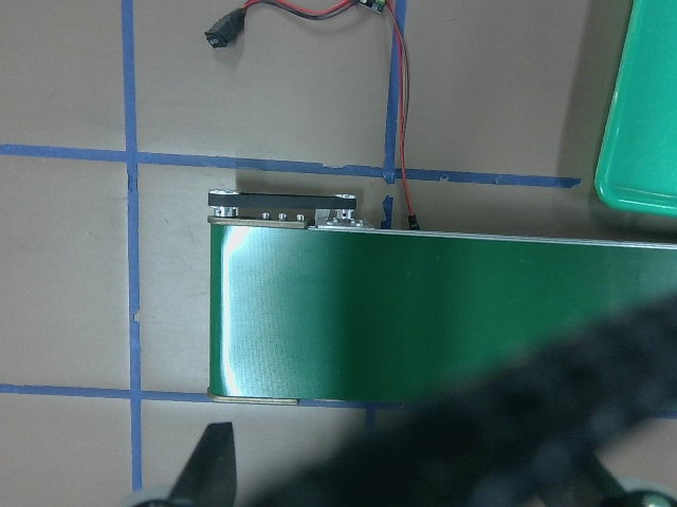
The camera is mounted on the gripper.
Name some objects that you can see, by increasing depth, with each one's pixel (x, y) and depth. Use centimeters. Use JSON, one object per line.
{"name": "green conveyor belt", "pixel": [381, 316], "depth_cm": 41.3}
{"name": "black power connector", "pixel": [226, 29], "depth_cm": 42.3}
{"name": "green plastic bin", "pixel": [637, 170], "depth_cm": 47.1}

